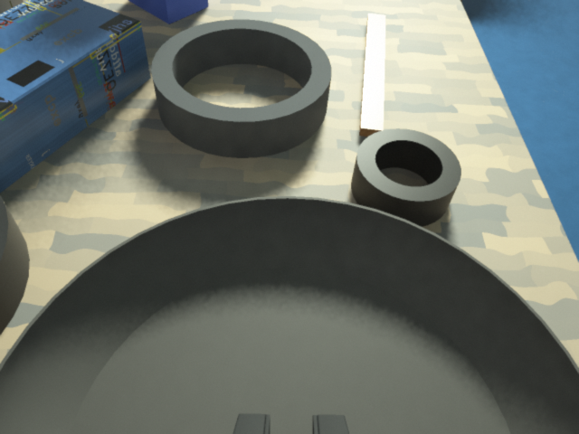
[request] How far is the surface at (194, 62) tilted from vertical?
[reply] ~0°.
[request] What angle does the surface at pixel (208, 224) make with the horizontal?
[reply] ~61°.
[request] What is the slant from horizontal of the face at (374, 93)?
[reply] ~0°.
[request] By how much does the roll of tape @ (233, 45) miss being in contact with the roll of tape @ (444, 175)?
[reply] ~33 millimeters.
